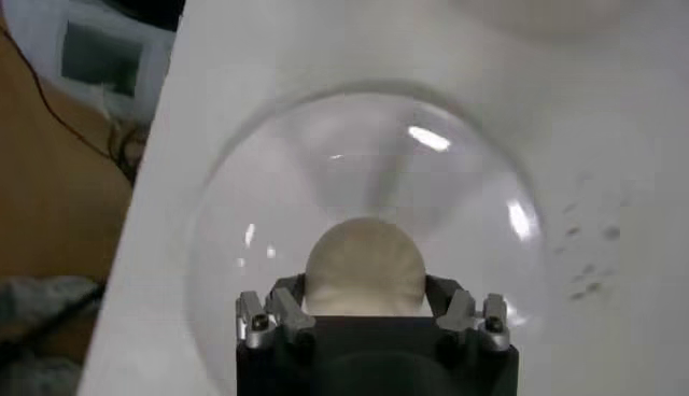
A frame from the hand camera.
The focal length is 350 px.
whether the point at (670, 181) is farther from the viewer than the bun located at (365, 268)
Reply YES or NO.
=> YES
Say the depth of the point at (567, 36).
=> approximately 0.329m
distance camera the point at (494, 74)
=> approximately 0.327m
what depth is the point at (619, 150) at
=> approximately 0.339m
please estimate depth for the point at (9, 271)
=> approximately 1.023m
